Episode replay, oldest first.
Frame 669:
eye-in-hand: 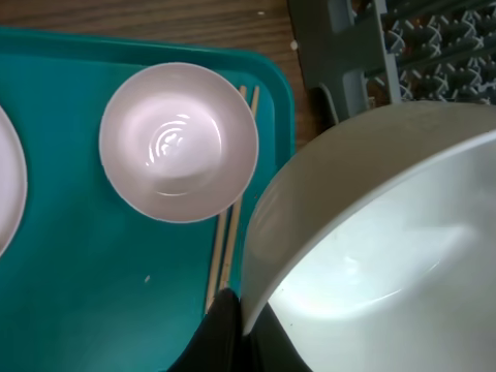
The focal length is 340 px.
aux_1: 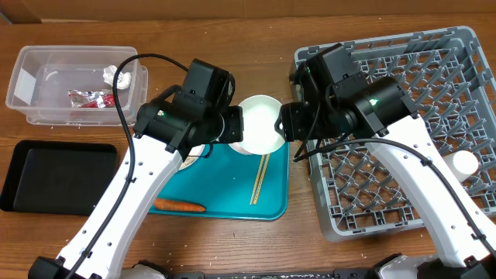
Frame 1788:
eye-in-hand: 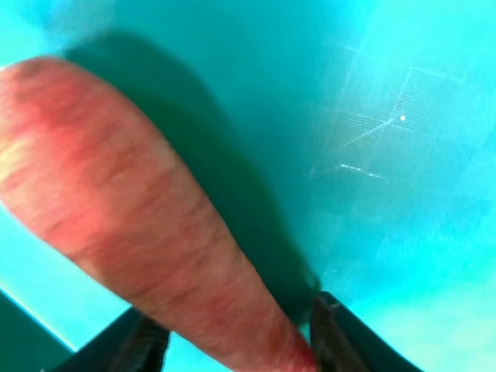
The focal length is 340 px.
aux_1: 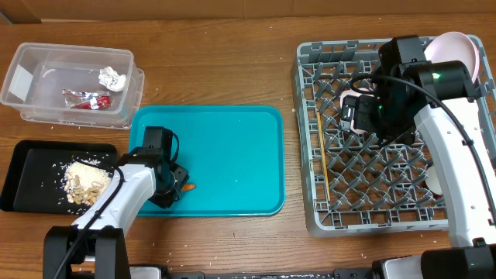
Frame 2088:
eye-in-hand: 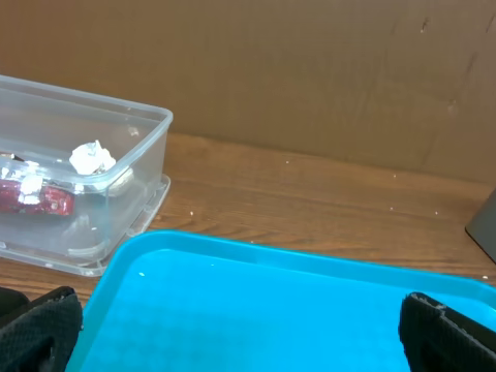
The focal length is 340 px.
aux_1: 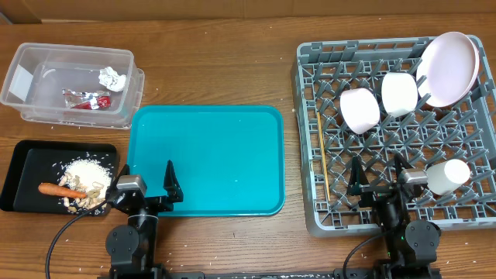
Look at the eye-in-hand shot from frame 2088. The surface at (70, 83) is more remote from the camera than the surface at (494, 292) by 22.5 centimetres.
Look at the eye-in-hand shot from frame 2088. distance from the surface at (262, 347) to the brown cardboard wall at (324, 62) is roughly 45.0 centimetres
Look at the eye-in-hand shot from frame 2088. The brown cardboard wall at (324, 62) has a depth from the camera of 54.9 centimetres.
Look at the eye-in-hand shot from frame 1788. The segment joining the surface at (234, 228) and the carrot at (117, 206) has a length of 3.5 centimetres.
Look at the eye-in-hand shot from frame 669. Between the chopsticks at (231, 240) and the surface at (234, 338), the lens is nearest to the surface at (234, 338).
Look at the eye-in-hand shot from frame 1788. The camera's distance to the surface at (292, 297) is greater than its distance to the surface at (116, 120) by 3.6 centimetres.
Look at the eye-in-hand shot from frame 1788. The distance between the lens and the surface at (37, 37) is 6.7 centimetres.
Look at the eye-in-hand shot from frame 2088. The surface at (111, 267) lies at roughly 29.0 centimetres from the camera.
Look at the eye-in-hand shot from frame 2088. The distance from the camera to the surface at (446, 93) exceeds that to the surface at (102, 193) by 30.8 centimetres.
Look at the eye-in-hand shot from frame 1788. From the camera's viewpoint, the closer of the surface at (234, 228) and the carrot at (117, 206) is the carrot at (117, 206).
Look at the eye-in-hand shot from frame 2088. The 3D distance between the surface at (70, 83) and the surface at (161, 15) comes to 20.6 centimetres.
